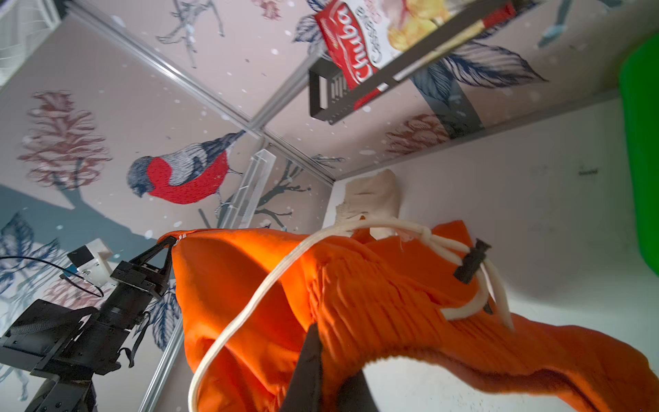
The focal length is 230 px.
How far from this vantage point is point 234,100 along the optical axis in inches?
31.93

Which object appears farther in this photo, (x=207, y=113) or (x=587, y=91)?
(x=207, y=113)

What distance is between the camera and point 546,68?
0.470 metres

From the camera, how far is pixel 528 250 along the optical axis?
43.6 centimetres

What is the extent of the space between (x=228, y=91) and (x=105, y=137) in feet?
1.196

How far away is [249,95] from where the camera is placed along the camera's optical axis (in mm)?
778

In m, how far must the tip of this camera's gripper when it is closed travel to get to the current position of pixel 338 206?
0.786

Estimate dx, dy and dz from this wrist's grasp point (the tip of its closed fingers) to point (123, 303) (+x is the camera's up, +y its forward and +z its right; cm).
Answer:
(-10.3, 28.1, -33.2)

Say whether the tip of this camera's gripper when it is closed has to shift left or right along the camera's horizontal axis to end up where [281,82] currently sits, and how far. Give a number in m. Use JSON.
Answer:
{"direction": "left", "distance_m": 0.139}

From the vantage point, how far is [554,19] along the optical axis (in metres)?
0.405

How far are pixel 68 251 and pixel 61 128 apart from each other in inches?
11.65

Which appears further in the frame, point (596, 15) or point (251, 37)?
point (251, 37)

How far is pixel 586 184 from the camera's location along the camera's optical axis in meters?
0.411

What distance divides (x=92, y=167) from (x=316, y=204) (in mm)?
739

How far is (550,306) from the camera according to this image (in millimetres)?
386

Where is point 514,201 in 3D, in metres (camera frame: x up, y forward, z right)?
(0.003, 0.486, 0.391)

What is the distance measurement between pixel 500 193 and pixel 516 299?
0.692 feet

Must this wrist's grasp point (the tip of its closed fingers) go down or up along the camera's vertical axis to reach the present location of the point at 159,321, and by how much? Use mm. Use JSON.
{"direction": "down", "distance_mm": 273}

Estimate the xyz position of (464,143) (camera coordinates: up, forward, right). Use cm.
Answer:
(15.2, 63.3, 37.4)

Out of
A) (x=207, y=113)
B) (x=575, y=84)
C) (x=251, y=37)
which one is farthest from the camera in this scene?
(x=207, y=113)

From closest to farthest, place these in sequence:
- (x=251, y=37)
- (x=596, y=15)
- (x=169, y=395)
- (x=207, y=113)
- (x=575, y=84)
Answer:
1. (x=596, y=15)
2. (x=575, y=84)
3. (x=251, y=37)
4. (x=169, y=395)
5. (x=207, y=113)

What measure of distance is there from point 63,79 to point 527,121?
116.6cm

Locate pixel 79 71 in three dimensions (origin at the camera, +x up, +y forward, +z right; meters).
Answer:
(0.331, 0.625, -0.674)

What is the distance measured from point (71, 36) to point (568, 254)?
123.0cm

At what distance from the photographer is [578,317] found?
35.6cm

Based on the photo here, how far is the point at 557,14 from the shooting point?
0.398 m

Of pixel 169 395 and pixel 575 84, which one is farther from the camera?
pixel 169 395
